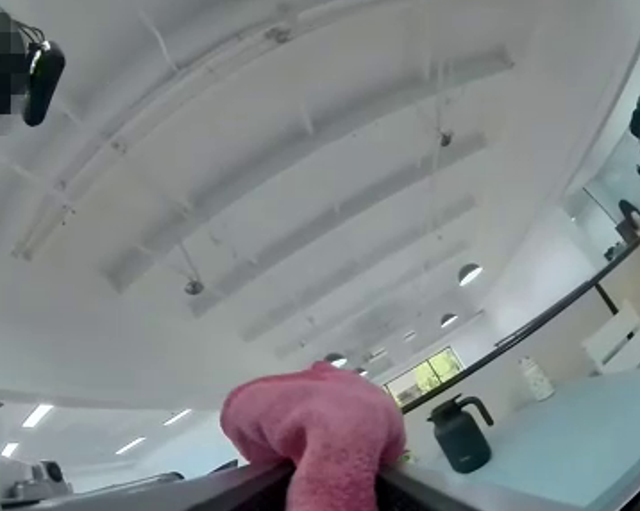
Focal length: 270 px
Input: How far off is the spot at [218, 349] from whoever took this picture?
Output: About 4.33 meters.
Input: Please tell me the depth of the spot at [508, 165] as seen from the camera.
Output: That's 3.92 meters.
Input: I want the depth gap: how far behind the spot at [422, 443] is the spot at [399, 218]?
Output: 3.87 meters more distance.
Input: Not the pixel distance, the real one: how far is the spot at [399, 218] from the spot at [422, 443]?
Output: Straight line: 4.24 meters.
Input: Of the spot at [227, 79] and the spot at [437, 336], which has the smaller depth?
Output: I'd say the spot at [227, 79].
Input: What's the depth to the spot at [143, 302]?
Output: Looks like 3.28 meters.
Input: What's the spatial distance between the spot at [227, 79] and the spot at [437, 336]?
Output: About 6.72 meters apart.
